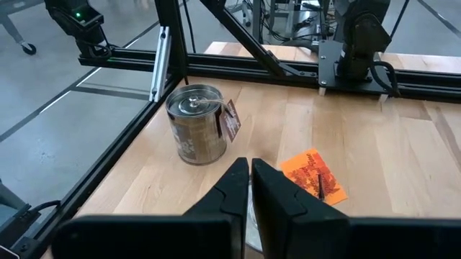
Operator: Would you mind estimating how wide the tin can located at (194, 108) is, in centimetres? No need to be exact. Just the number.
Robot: 6
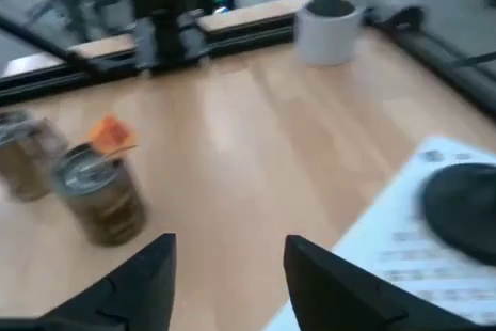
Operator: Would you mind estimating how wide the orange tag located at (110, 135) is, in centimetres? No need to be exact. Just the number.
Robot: 4
